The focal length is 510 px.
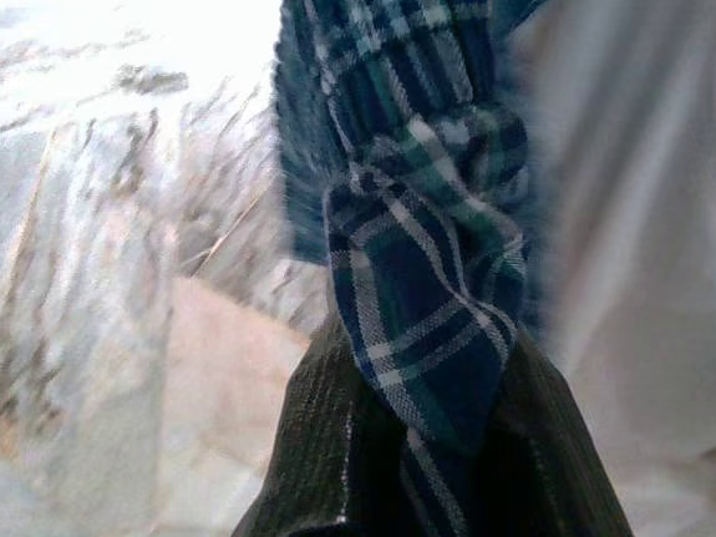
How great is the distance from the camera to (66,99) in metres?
1.165

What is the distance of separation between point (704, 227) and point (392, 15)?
0.282 metres

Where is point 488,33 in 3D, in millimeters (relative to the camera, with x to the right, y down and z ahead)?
(21, -38, 80)

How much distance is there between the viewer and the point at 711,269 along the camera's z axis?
0.295 meters

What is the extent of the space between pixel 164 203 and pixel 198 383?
0.378 meters

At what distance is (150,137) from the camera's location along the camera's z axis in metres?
1.082

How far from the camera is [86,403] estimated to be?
81.3cm

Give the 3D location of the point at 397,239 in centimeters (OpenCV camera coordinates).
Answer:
(0.5, -0.4, 6.7)

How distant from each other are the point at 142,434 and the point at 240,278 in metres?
0.289

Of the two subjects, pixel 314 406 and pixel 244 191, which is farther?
pixel 244 191

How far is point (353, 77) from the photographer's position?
0.080m

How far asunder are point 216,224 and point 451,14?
3.036ft

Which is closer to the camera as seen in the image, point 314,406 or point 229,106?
point 314,406

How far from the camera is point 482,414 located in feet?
0.199

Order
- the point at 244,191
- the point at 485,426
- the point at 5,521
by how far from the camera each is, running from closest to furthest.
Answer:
1. the point at 485,426
2. the point at 5,521
3. the point at 244,191

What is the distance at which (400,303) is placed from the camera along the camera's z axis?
6.3 cm

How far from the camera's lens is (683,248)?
0.302 meters

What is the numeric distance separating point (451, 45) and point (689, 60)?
23.1cm

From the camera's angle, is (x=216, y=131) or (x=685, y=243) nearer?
(x=685, y=243)

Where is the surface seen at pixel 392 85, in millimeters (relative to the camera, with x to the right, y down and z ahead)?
(5, -28, 78)

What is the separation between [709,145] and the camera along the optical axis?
0.254 metres

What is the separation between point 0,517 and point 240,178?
0.656 m

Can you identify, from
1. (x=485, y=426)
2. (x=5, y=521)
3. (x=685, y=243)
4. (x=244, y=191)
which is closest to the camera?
(x=485, y=426)
